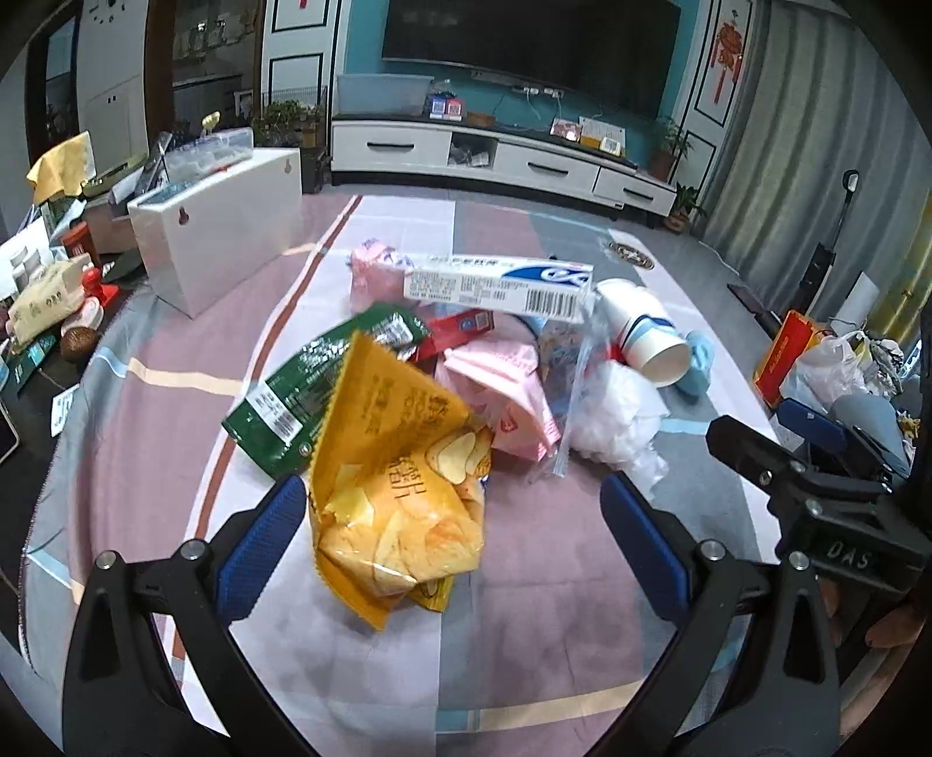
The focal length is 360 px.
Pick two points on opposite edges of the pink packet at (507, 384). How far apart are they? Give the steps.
Real size: about 8.4 cm
Edges: (471, 341), (556, 441)
Size in pixels = sqrt((556 - 471)^2 + (441 - 341)^2) = 131 px
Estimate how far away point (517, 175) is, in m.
1.729
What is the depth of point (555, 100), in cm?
159.5
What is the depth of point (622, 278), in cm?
47.7
